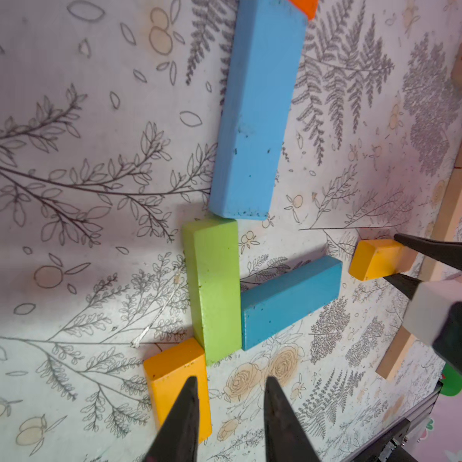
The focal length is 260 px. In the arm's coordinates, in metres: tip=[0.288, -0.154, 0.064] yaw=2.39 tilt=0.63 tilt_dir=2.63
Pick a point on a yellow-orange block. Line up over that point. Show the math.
Yellow-orange block: pixel (383, 257)
Where the gripper would land: (178, 316)
Gap right in the picture: about 0.177 m
Gap up in the picture: about -0.007 m (measured parallel to the ground, though from here the point appears above the landing spot)
Picture right, in the arm's axes = (cos(yaw), sin(yaw)) = (cos(2.39), sin(2.39)) = (-0.731, 0.683)
Picture up, in the arm's axes = (-sin(yaw), cos(yaw)) = (-0.683, -0.731)
Move = gap right * picture right + gap up * picture up = 0.177 * (-0.731, 0.683) + (-0.007) * (-0.683, -0.731) = (-0.125, 0.126) m
Target = tip + move = (0.288, -0.154) + (-0.125, 0.126) = (0.163, -0.028) m
Distance to move = sqrt((-0.125)^2 + 0.126^2) = 0.177 m
Lined up already (within 0.02 m)? 0.177 >= 0.02, so no
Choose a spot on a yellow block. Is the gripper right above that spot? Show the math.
Yellow block: pixel (178, 363)
Where the gripper would land: (178, 316)
Gap right in the picture: about -0.006 m
Gap up in the picture: about -0.017 m
Picture right, in the arm's axes = (cos(yaw), sin(yaw)) = (cos(2.39), sin(2.39)) = (-0.731, 0.683)
Picture up, in the arm's axes = (-sin(yaw), cos(yaw)) = (-0.683, -0.731)
Move = gap right * picture right + gap up * picture up = -0.006 * (-0.731, 0.683) + (-0.017) * (-0.683, -0.731) = (0.016, 0.008) m
Target = tip + move = (0.288, -0.154) + (0.016, 0.008) = (0.304, -0.146) m
Distance to move = sqrt(0.016^2 + 0.008^2) = 0.018 m
Lined up (within 0.02 m)? 0.018 < 0.02, so yes
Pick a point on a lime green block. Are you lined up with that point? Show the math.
Lime green block: pixel (211, 235)
Where the gripper would land: (178, 316)
Gap right in the picture: about 0.014 m
Gap up in the picture: about 0.042 m
Picture right, in the arm's axes = (cos(yaw), sin(yaw)) = (cos(2.39), sin(2.39)) = (-0.731, 0.683)
Picture up, in the arm's axes = (-sin(yaw), cos(yaw)) = (-0.683, -0.731)
Move = gap right * picture right + gap up * picture up = 0.014 * (-0.731, 0.683) + 0.042 * (-0.683, -0.731) = (-0.039, -0.021) m
Target = tip + move = (0.288, -0.154) + (-0.039, -0.021) = (0.249, -0.175) m
Distance to move = sqrt((-0.039)^2 + (-0.021)^2) = 0.044 m
Lined up (within 0.02 m)? 0.044 >= 0.02, so no
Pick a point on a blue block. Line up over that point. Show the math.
Blue block: pixel (270, 21)
Where the gripper would land: (178, 316)
Gap right in the picture: about 0.042 m
Gap up in the picture: about 0.122 m
Picture right, in the arm's axes = (cos(yaw), sin(yaw)) = (cos(2.39), sin(2.39)) = (-0.731, 0.683)
Picture up, in the arm's axes = (-sin(yaw), cos(yaw)) = (-0.683, -0.731)
Move = gap right * picture right + gap up * picture up = 0.042 * (-0.731, 0.683) + 0.122 * (-0.683, -0.731) = (-0.114, -0.060) m
Target = tip + move = (0.288, -0.154) + (-0.114, -0.060) = (0.174, -0.214) m
Distance to move = sqrt((-0.114)^2 + (-0.060)^2) = 0.129 m
Lined up already (within 0.02 m)? 0.129 >= 0.02, so no
